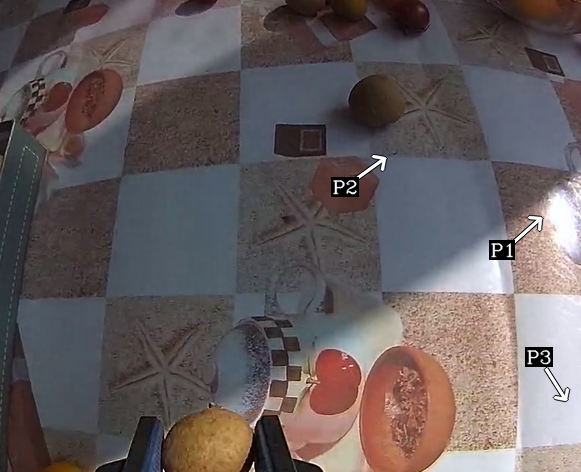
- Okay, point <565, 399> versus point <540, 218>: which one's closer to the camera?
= point <565, 399>
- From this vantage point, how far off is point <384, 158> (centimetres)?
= 20.1
